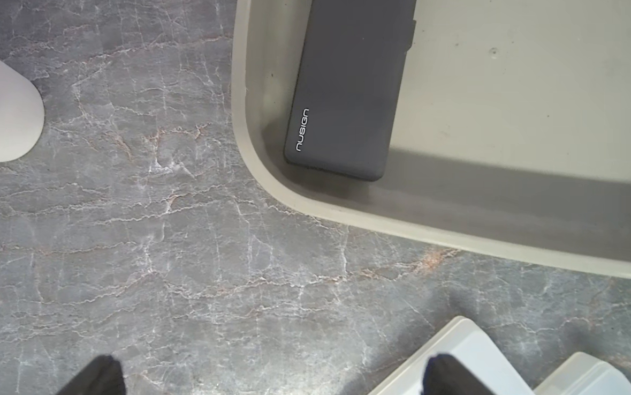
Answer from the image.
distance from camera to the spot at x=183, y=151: 266 millimeters
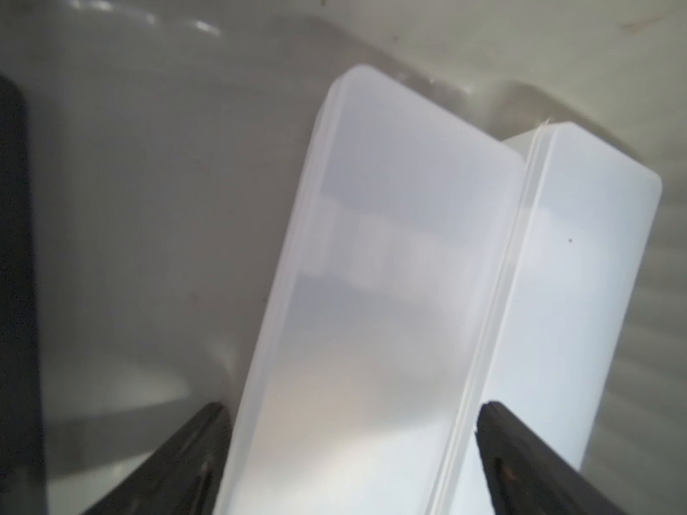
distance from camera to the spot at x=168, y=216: 88 millimeters
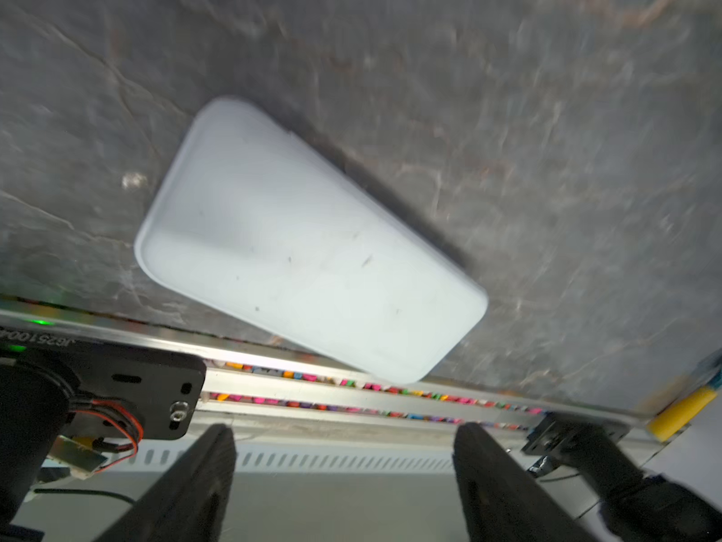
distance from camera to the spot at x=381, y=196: 184 millimeters
